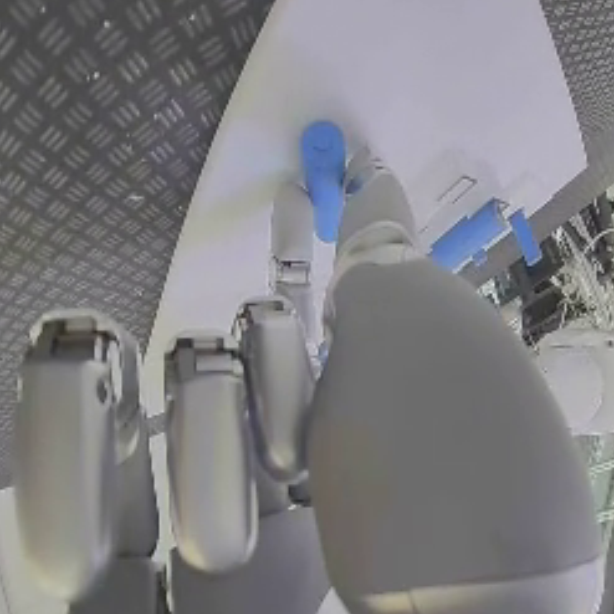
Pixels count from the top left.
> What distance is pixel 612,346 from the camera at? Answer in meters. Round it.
0.32 meters.
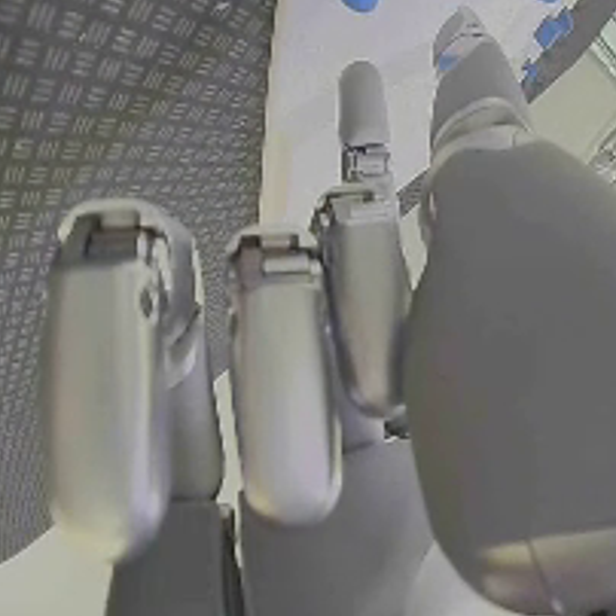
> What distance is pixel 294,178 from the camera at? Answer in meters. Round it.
0.24 meters.
